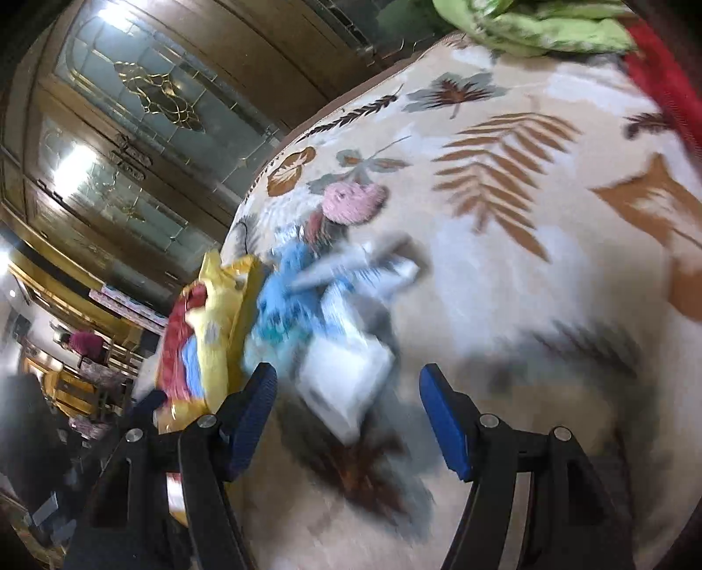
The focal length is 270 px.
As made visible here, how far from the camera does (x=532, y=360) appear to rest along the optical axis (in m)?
0.115

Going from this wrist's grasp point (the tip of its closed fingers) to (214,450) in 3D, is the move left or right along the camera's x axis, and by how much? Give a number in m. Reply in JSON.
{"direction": "left", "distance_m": 0.041}

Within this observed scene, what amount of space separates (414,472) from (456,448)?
7.5 cm

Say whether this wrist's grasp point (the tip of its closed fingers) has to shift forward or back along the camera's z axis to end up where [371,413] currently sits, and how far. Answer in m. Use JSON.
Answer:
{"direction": "forward", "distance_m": 0.030}

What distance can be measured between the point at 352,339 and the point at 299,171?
30.7 centimetres

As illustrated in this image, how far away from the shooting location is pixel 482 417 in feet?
0.249

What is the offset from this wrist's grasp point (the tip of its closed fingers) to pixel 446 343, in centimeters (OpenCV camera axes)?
(5.7, -0.9, 2.2)

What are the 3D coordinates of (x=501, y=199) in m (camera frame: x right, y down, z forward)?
(0.111, -0.070, 0.165)

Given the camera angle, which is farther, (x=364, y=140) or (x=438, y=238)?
(x=364, y=140)

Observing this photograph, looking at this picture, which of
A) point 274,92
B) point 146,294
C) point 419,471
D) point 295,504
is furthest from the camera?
point 146,294

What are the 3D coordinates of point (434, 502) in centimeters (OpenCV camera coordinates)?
(4.6, 11.1, 10.9)

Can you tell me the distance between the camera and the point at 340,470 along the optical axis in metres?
0.151

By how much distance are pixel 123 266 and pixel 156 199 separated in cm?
97.7

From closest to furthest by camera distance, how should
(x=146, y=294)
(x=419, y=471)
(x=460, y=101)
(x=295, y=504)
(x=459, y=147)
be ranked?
1. (x=419, y=471)
2. (x=295, y=504)
3. (x=459, y=147)
4. (x=460, y=101)
5. (x=146, y=294)

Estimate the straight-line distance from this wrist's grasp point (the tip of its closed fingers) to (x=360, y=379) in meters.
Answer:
0.042

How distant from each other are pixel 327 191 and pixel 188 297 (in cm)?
22.1

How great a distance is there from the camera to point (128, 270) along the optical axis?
5.546 ft

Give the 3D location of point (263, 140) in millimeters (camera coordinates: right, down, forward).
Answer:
(-345, -643, 940)

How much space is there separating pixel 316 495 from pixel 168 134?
1.345 metres

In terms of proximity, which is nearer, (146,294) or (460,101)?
(460,101)

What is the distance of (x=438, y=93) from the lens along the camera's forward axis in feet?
0.904

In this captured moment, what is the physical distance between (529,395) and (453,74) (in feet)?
1.387

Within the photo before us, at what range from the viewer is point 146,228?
4.333 feet

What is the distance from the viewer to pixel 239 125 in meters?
0.867

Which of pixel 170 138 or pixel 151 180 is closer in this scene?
pixel 170 138

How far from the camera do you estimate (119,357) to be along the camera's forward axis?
234.6cm

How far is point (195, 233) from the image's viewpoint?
1392mm
